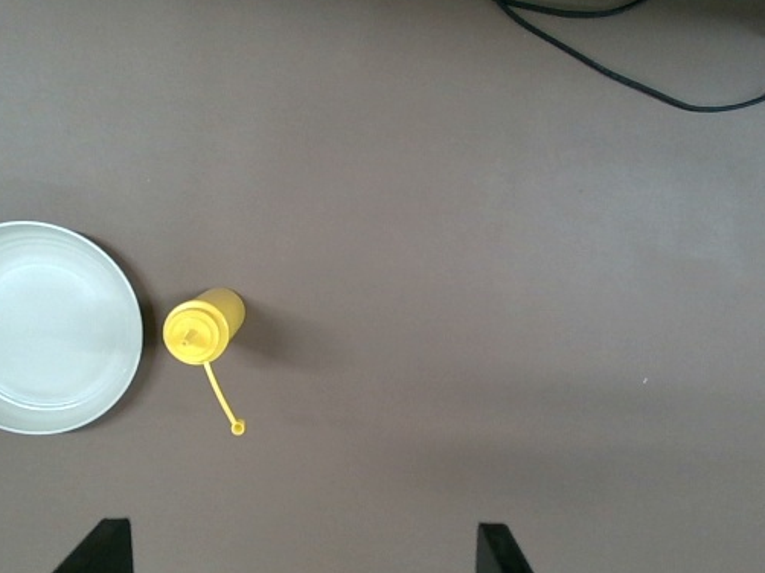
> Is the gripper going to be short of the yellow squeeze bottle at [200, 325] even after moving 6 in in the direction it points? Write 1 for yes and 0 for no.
1
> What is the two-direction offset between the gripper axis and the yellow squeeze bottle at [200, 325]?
Left 3.6 in / up 1.1 in
